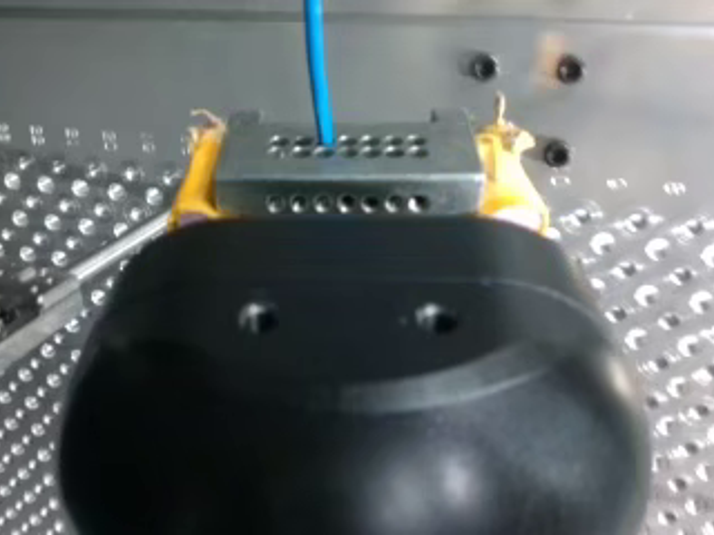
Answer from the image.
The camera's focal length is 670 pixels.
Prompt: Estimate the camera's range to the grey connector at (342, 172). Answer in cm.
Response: 14.3 cm

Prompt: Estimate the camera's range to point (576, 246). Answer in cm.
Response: 27.4 cm

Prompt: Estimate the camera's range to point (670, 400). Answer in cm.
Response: 29.1 cm

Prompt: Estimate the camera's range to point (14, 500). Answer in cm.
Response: 44.1 cm

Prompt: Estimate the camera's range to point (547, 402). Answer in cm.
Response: 8.6 cm

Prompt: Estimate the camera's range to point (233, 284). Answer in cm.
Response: 9.7 cm

